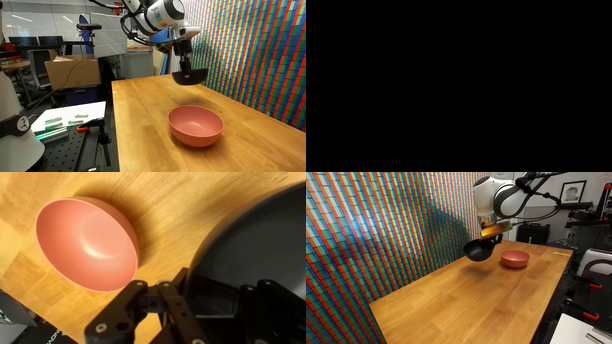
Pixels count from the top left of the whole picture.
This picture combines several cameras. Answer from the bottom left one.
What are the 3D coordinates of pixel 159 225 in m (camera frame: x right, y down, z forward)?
(0.010, -0.057, 0.298)

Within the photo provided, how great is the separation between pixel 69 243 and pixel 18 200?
0.134 meters

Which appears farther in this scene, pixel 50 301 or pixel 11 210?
pixel 50 301

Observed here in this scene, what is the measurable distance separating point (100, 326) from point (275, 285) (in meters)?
0.118

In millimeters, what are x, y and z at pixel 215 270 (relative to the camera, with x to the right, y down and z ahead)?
(58, 11, 166)

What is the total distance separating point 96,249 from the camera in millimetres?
350

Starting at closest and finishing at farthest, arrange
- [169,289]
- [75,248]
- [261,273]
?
[169,289] → [261,273] → [75,248]

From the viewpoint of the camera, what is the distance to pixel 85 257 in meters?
0.347

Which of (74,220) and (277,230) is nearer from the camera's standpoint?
(277,230)

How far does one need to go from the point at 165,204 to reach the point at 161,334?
22.7cm

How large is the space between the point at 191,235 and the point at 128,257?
122mm

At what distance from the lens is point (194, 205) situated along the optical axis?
266 mm

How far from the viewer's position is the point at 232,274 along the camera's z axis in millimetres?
170

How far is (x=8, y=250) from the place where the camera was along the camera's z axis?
0.428 meters

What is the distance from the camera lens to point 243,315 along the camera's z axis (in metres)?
0.089

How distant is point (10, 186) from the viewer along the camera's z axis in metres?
0.322

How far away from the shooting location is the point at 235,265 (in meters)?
0.165
